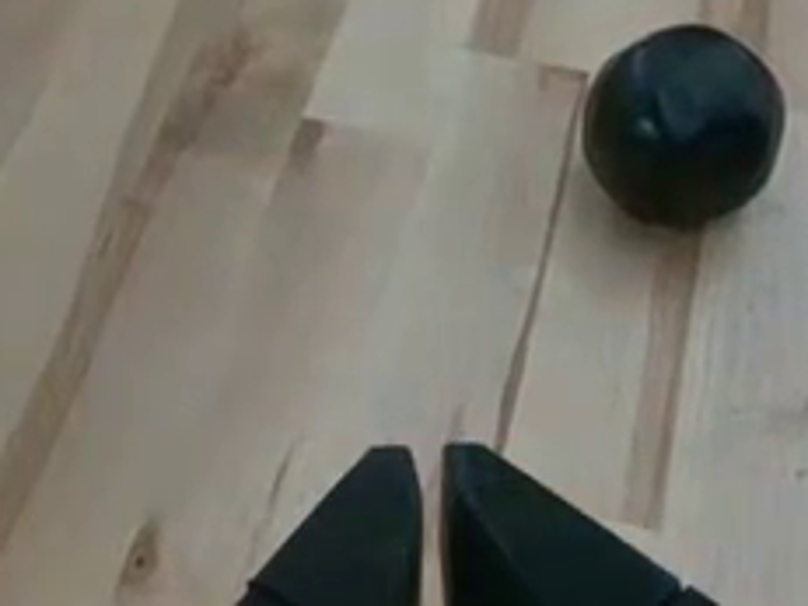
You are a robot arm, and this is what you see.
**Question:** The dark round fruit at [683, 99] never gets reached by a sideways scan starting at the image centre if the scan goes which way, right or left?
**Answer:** Left

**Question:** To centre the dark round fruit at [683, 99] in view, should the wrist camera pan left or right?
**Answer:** Right

